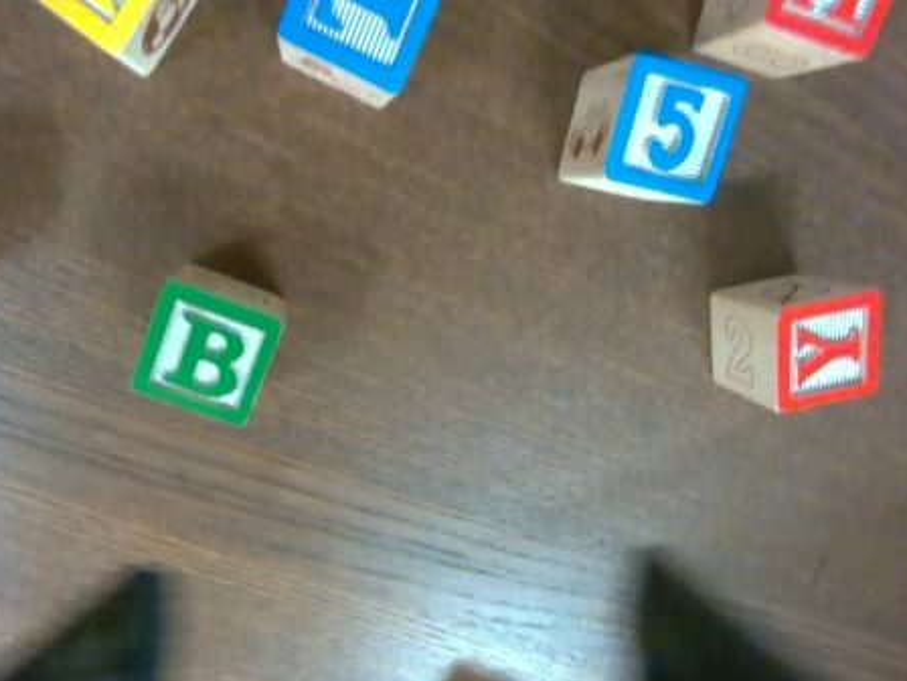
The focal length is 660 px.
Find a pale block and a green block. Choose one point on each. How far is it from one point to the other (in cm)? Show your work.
Pale block: at (792, 323), depth ≈ 17.5 cm
Green block: at (217, 321), depth ≈ 15.9 cm
Gap across the image ≈ 15.0 cm
Depth gap = 17.5 − 15.9 = 1.6 cm
Distance = √(gap across the image² + depth gap²) = √(15.0² + 1.6²) = 15.1 cm
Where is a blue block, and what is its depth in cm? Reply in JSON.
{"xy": [365, 33], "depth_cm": 14.5}
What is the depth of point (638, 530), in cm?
22.3
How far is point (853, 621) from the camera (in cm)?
24.4
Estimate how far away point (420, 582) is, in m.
0.220
